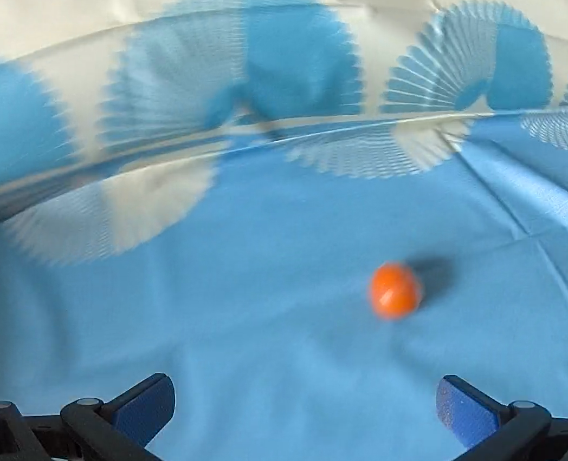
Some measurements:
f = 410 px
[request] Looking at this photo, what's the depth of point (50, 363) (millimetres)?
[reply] 268
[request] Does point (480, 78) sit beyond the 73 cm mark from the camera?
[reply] Nope.
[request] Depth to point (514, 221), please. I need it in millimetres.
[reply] 334
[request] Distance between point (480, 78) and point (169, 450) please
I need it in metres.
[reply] 0.497
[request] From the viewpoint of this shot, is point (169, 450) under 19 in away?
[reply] Yep.
